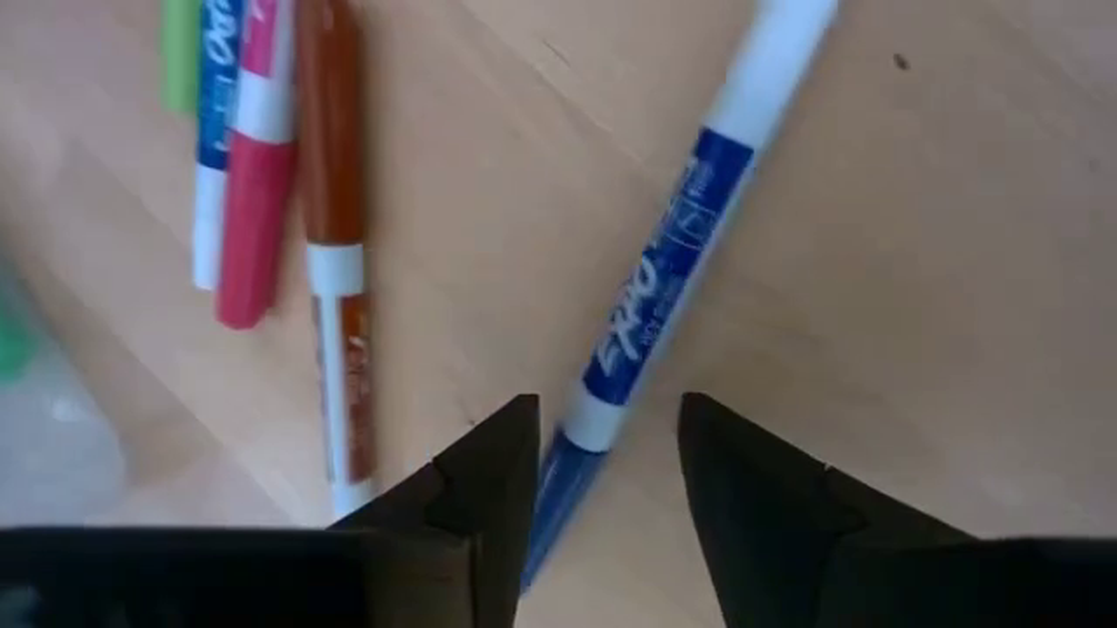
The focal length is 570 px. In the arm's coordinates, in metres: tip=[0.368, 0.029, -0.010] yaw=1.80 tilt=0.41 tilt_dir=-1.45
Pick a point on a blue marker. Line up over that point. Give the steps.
Blue marker: at (655, 297)
Going straight down, the gripper lands at: (615, 417)
Gap right in the picture ≈ 0.007 m
Gap up in the picture ≈ 0.025 m
Picture right, in the arm's axes = (cos(yaw), sin(yaw)) = (cos(1.80), sin(1.80)) = (-0.227, 0.974)
Picture up, in the arm's axes = (-sin(yaw), cos(yaw)) = (-0.974, -0.227)
Move = gap right × picture right + gap up × picture up = 0.007 × (-0.227, 0.974) + 0.025 × (-0.974, -0.227) = (-0.026, 0.001) m
New position = tip + move = (0.368, 0.029) + (-0.026, 0.001) = (0.342, 0.030) m
Length of the move = √((-0.026)² + 0.001²) = 0.026 m
Lined up to begin with (within 0.02 m)? 0.026 ≥ 0.02, so no
